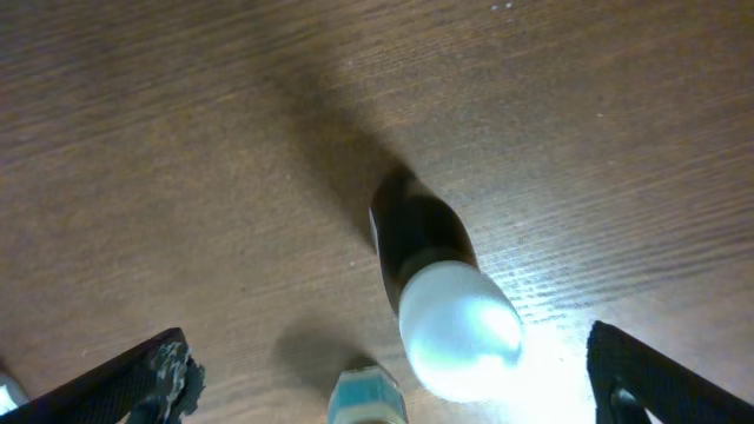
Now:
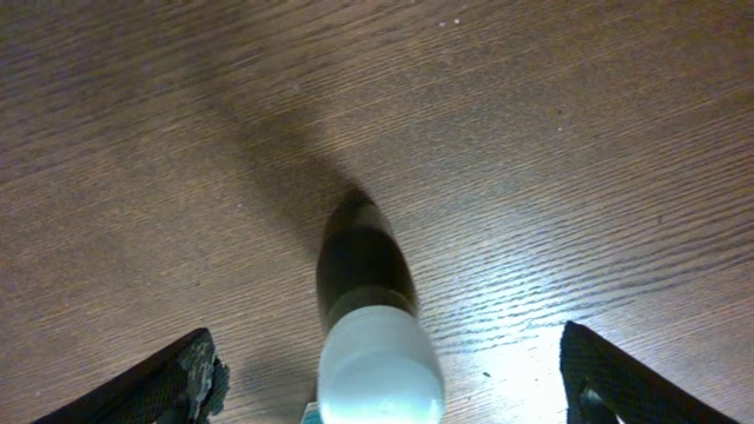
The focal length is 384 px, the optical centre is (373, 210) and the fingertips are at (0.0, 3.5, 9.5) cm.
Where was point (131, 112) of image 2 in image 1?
[189, 80]
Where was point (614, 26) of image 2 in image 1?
[660, 16]
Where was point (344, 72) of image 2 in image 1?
[397, 50]
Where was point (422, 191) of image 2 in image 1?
[465, 170]
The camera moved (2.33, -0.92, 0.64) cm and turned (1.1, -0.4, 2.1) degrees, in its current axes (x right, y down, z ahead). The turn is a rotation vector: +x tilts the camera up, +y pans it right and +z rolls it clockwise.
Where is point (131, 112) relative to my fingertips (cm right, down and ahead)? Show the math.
In image 1: (189, 80)
Lens distortion: small
Corrected for the turn = (189, 80) rotated by (-1.1, 0.4, -2.1) degrees = (189, 95)
Parallax in x = 189 - 131 = 58 px
Pixels from centre = 189 - 373 = -184 px
Depth = (focal length * move right - pixels from centre * move ahead) / parallax = (384 * 2.33 - (-184) * 0.64) / 58 = (894.72 - (-117.76)) / 58 = 1012.48 / 58 = 17.5 cm
Right of the camera = (x - centre x) * depth / focal length = (131 - 373) * 17.5 / 384 = -11.0 cm
Down from the camera = (y - centre y) * depth / focal length = (112 - 210) * 17.5 / 384 = -4.5 cm
Offset = (right, down, depth) - fingertips = (-11.0, -4.5, 17.5) - (0.0, 3.5, 9.5) = (-11.0, -8.0, 8.0) cm
If I closed now, would that point be between the fingertips? no
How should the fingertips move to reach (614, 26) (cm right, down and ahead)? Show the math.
In image 1: (660, 16)
Lens distortion: small
Corrected for the turn = (660, 16) rotated by (-1.1, 0.4, -2.1) degrees = (654, 14)
Parallax in x = 654 - 614 = 40 px
Pixels from centre = 654 - 373 = 281 px
Depth = (focal length * move right - pixels from centre * move ahead) / parallax = (384 * 2.33 - 281 * 0.64) / 40 = (894.72 - 179.84) / 40 = 714.88 / 40 = 17.9 cm
Right of the camera: about 11.4 cm
Down from the camera: about -8.7 cm
Offset = (right, down, depth) - fingertips = (11.4, -8.7, 17.9) - (0.0, 3.5, 9.5) = (11.4, -12.2, 8.4) cm
If I closed now, would that point be between the fingertips? no
